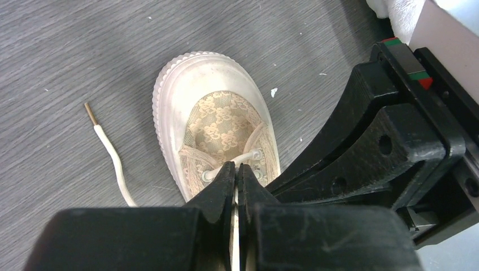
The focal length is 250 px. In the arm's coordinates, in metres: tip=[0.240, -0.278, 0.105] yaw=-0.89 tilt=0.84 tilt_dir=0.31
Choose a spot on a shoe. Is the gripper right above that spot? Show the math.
Shoe: pixel (212, 118)
Where the gripper would land: (210, 152)
Gap right in the image ≈ -0.001 m
Gap up in the image ≈ 0.028 m
Image right, in the arm's axes = (cos(yaw), sin(yaw)) = (cos(-0.89), sin(-0.89)) = (0.629, -0.777)
Image up, in the arm's axes = (-sin(yaw), cos(yaw)) = (0.777, 0.629)
Move = gap right × image right + gap up × image up = -0.001 × (0.629, -0.777) + 0.028 × (0.777, 0.629) = (0.021, 0.018) m
Goal = tip + move = (0.240, -0.278) + (0.021, 0.018) = (0.261, -0.260) m
Length of the move = √(0.021² + 0.018²) = 0.028 m
Lined up (within 0.02 m)? 0.028 ≥ 0.02, so no
